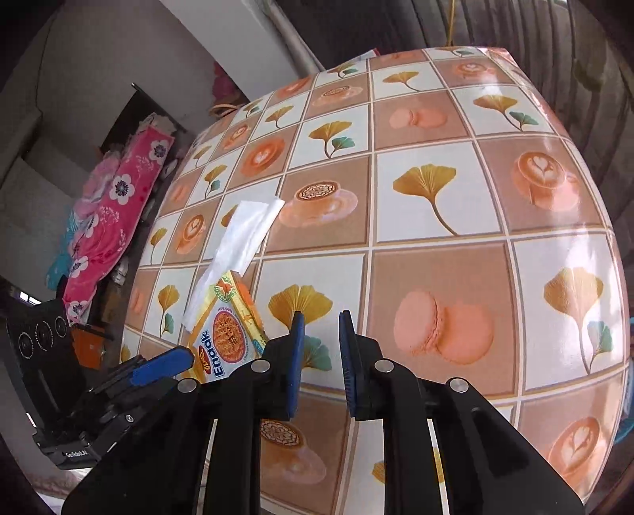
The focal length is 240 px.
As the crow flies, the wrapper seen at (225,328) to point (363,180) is 6.4 in.
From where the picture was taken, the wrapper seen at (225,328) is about 6.7 in away.
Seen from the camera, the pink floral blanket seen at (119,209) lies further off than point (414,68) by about 43.8 in.
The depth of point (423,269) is 5.7 in.
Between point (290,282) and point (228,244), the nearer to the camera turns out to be point (290,282).
